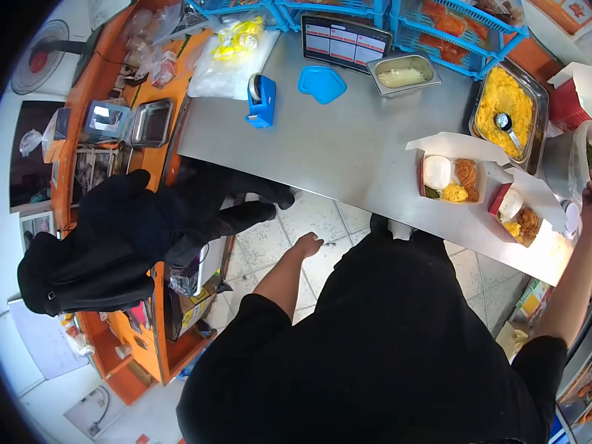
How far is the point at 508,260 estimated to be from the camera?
0.486 metres

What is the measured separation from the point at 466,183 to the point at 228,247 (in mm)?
1660

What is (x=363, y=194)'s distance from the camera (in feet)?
1.979

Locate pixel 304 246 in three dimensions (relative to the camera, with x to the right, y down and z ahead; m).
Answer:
(0.024, 0.070, 0.654)

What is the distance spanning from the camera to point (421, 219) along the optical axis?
0.564 metres

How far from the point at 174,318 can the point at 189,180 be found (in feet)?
3.576

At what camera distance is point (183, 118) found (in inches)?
30.76

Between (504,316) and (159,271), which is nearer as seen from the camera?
(159,271)

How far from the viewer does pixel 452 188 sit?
50.7 cm

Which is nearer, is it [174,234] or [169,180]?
[174,234]

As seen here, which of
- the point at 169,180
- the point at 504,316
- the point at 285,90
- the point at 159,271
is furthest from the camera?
the point at 504,316

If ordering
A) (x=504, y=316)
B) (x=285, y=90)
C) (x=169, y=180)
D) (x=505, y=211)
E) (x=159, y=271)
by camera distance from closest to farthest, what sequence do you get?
(x=505, y=211) → (x=285, y=90) → (x=169, y=180) → (x=159, y=271) → (x=504, y=316)

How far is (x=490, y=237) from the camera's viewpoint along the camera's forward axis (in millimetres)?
495

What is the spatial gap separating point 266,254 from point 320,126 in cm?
127.7

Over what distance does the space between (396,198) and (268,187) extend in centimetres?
87.3

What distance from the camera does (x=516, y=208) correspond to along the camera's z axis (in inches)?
16.53

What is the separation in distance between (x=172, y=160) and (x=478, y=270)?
1976 mm

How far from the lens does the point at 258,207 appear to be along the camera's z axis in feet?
4.733

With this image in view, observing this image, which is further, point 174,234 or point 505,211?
point 174,234

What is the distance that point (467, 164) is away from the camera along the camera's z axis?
462mm

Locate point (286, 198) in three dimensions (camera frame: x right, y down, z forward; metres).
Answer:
(-0.061, -0.148, 1.444)

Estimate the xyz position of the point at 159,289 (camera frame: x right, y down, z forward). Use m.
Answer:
(-0.775, 0.360, 1.062)

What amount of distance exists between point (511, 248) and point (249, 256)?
5.581ft
